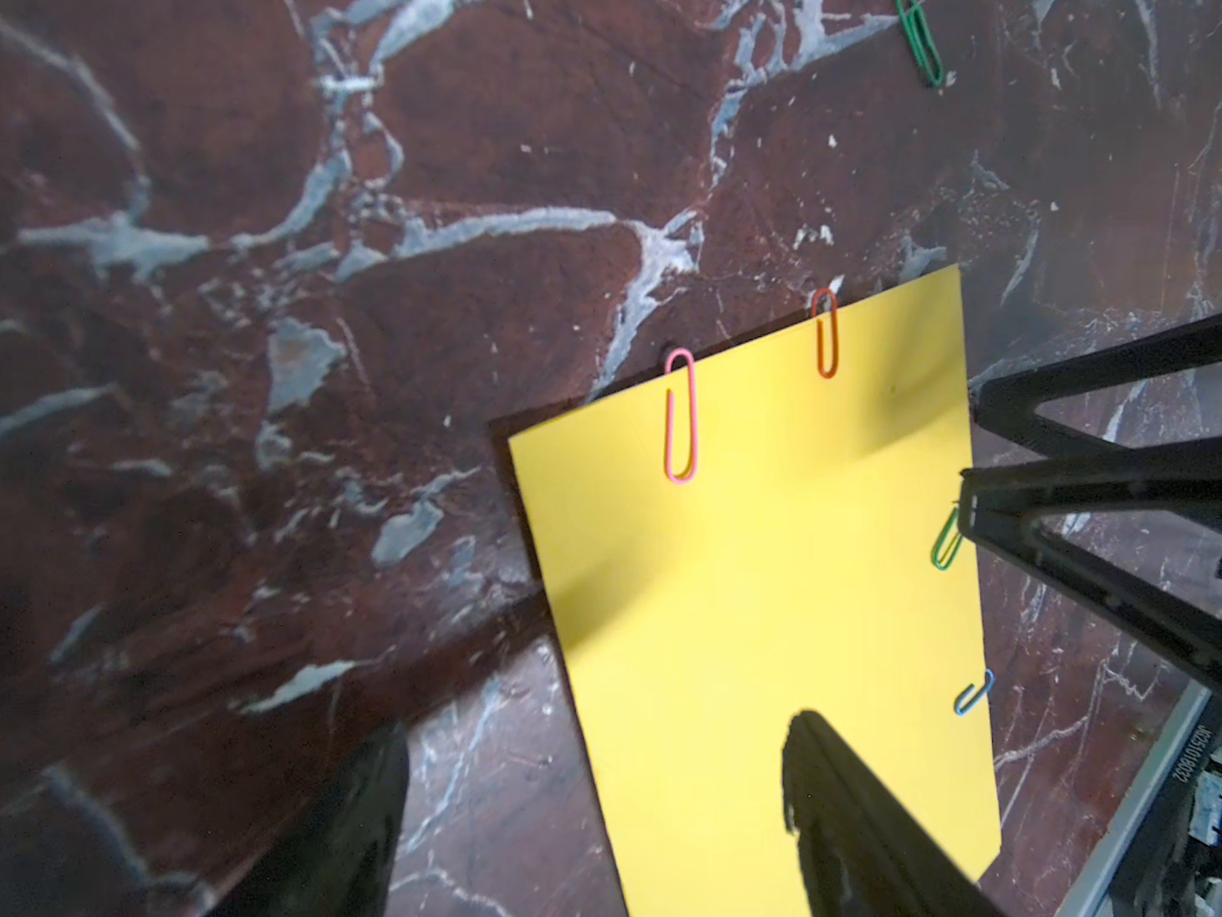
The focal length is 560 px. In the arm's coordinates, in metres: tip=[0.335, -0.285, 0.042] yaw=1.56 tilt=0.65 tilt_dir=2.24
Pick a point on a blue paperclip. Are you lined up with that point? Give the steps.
Blue paperclip: pixel (969, 695)
Where the gripper would land if it went straight down: (539, 670)
Offset right in the picture ≈ 0.169 m
Offset up in the picture ≈ -0.052 m
Picture right, in the arm's axes = (cos(yaw), sin(yaw)) = (cos(1.56), sin(1.56)) = (0.011, 1.000)
Picture up, in the arm's axes = (-sin(yaw), cos(yaw)) = (-1.000, 0.011)
Move = offset right · picture right + offset up · picture up = 0.169 · (0.011, 1.000) + (-0.052) · (-1.000, 0.011) = (0.054, 0.168) m
Goal = tip + move = (0.335, -0.285) + (0.054, 0.168) = (0.389, -0.117) m
Length of the move = √(0.054² + 0.168²) = 0.176 m
Lined up (within 0.02 m)? 0.176 ≥ 0.02, so no
